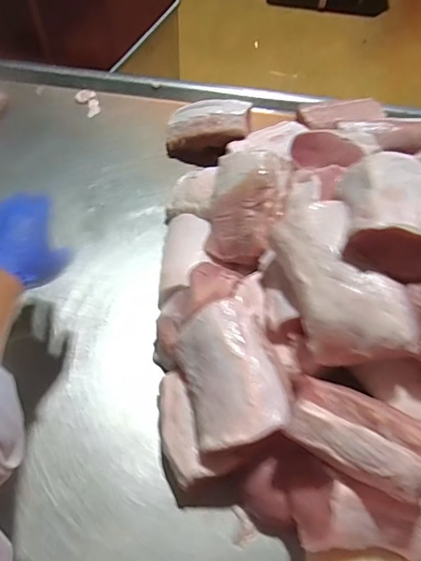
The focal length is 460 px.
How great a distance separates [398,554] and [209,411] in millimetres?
276

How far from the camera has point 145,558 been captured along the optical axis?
0.554 meters

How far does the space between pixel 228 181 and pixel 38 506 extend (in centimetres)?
51.2

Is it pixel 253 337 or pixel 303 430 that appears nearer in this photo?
pixel 303 430

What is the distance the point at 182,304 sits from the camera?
63.5cm

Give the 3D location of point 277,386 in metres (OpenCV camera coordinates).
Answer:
(0.078, 0.124, 0.530)

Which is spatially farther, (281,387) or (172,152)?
(172,152)

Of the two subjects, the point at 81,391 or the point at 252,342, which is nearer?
the point at 252,342

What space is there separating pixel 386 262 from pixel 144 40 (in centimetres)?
117.3

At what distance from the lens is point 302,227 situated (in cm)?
55.7

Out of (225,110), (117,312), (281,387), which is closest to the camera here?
(281,387)

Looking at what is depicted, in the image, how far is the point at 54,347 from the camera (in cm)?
68.4

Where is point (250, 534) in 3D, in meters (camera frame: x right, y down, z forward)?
(0.050, 0.317, 0.566)

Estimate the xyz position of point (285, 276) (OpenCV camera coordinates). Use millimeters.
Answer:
(94, -6, 577)

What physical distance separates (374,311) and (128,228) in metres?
0.463

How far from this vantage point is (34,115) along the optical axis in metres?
0.934

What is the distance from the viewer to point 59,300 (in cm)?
72.2

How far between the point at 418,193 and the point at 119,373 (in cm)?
46.3

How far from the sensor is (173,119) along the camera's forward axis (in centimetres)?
88.3

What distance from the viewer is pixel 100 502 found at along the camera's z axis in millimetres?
579

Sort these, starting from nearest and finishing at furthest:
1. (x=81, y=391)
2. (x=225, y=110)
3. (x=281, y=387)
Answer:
(x=281, y=387) < (x=81, y=391) < (x=225, y=110)

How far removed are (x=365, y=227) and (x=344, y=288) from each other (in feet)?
0.231

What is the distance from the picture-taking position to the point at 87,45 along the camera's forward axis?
1.706 metres
